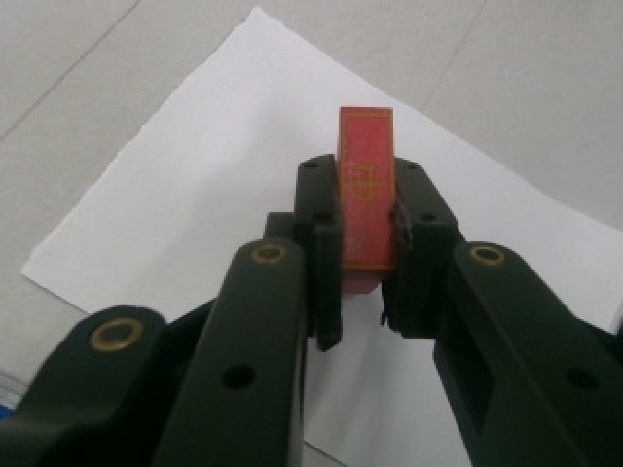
Which one is more distant from the lens: pixel (x=429, y=92) or pixel (x=123, y=131)?
Answer: pixel (x=429, y=92)
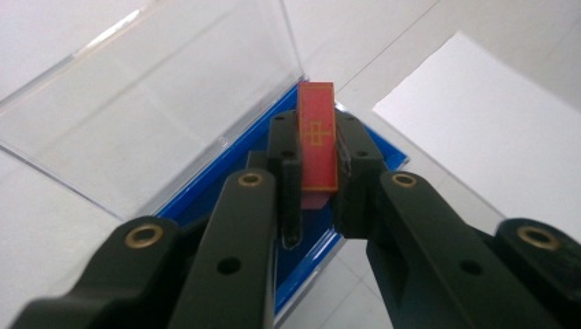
Which one is more distant from the lens: pixel (x=117, y=59) or pixel (x=370, y=299)?
Answer: pixel (x=117, y=59)
